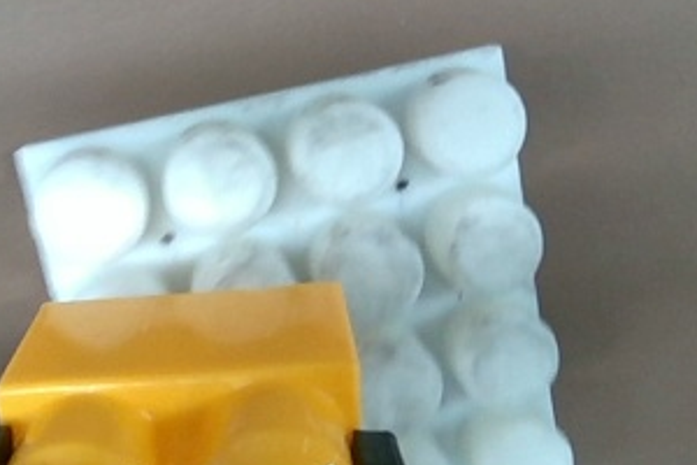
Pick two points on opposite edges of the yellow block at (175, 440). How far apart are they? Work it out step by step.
Physical size: about 5.4 cm
Edges: (17, 450), (348, 430)
Apparent size = sqrt((348 - 17)^2 + (450 - 430)^2) = 332 px
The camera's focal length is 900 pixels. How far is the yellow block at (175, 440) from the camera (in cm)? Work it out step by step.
Depth = focal length * physical size / apparent size = 900 * 5.4 / 332 = 14.6 cm
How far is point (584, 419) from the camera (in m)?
0.264
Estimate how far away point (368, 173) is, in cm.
21.7
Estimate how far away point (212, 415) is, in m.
0.156
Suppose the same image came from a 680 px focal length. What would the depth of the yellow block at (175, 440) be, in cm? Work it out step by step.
Depth = focal length * physical size / apparent size = 680 * 5.4 / 332 = 11.1 cm
